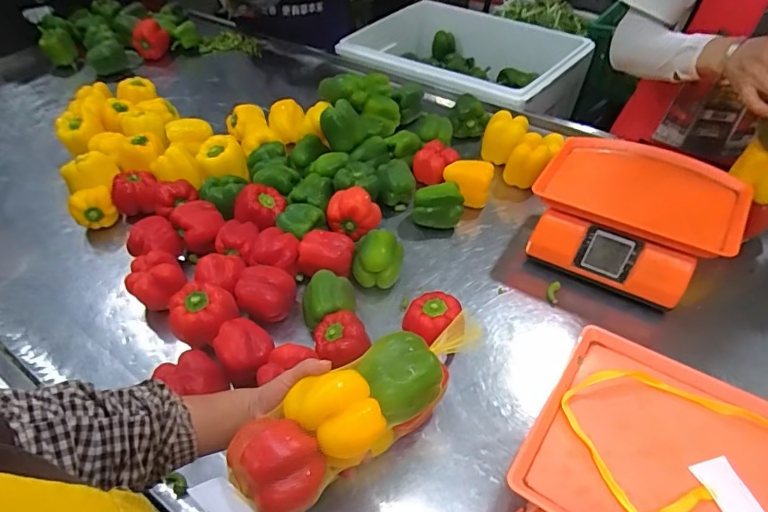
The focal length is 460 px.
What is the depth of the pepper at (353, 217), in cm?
80.4
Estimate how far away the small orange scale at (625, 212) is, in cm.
76.7
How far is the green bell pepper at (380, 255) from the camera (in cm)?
76.0
